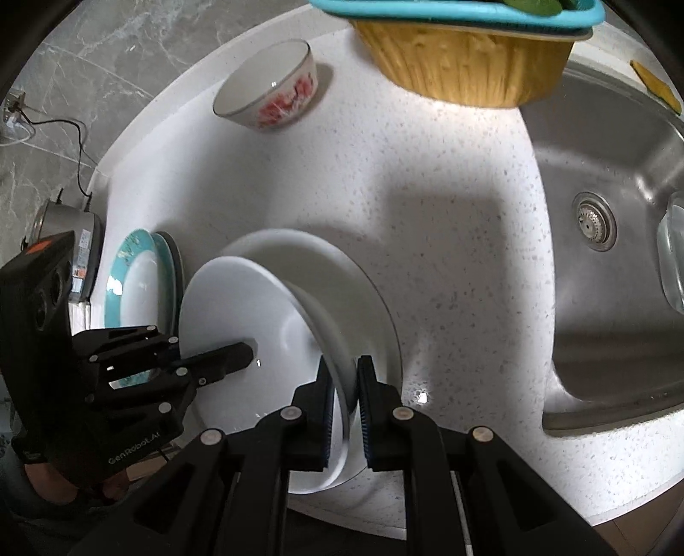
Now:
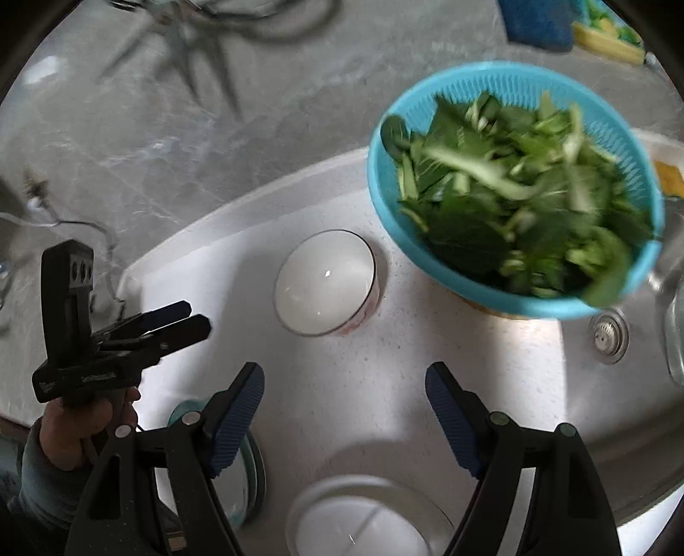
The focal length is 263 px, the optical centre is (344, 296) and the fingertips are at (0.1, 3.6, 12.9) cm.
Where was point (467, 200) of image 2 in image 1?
out of view
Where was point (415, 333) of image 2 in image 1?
[354, 118]
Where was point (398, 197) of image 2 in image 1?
out of view
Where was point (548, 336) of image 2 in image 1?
[510, 125]
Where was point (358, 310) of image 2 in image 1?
[285, 80]
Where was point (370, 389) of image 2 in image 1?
[300, 173]
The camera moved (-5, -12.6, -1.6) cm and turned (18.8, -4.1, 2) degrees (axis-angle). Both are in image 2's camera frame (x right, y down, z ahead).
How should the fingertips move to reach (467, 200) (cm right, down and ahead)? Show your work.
Match in image 1: out of view, so can't triangulate
Depth: about 12.8 cm
Right of the camera: about 6.9 cm
Down from the camera: about -5.4 cm
Offset = (right, down, depth) - fingertips = (6.9, -5.4, 12.8) - (0.1, 3.6, 12.9) = (6.8, -9.0, -0.1) cm
Between the fingers? no
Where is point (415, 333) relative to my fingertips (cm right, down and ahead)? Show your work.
Match in image 1: (354, 118)
Lens distortion: too large to triangulate
Depth: about 25.1 cm
Right of the camera: about 7.0 cm
Down from the camera: about 3.7 cm
Offset = (right, down, depth) - fingertips = (7.0, 3.7, 25.1) - (0.1, 3.6, 12.9) = (6.9, 0.1, 12.2) cm
Between the fingers? no
